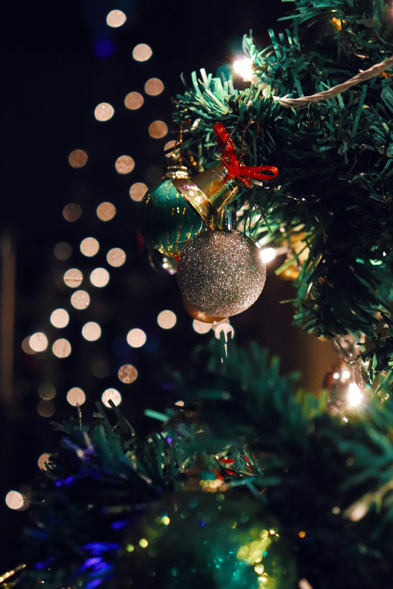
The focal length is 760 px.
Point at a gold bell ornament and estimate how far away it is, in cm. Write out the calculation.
Position in the image: (220, 180)
Endpoints: (194, 208), (256, 135)
Size in the image = √((256 - 194)² + (208 - 135)²) = 96 px
Actual size ≈ 5.4 cm
Depth = focal length × actual size / size in the image = 760 × 5.4 / 96 = 42.8 cm
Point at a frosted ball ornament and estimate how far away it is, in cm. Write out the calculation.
Position in the image: (221, 271)
Endpoints: (217, 315), (225, 211)
Size in the image = √((225 - 217)² + (315 - 211)²) = 104 px
Actual size ≈ 5.9 cm
Depth = focal length × actual size / size in the image = 760 × 5.9 / 104 = 43.1 cm
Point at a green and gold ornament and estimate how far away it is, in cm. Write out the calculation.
Position in the image: (168, 215)
Endpoints: (167, 255), (174, 161)
Size in the image = √((174 - 167)² + (255 - 161)²) = 94 px
Actual size ≈ 6.0 cm
Depth = focal length × actual size / size in the image = 760 × 6.0 / 94 = 48.5 cm
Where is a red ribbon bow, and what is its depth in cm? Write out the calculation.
Position in the image: (236, 160)
Endpoints: (212, 129), (271, 180)
Size in the image = √((271 - 212)² + (180 - 129)²) = 78 px
Actual size ≈ 4.4 cm
Depth = focal length × actual size / size in the image = 760 × 4.4 / 78 = 42.9 cm
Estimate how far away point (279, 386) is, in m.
0.308
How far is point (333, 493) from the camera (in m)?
0.299
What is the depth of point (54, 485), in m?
0.345
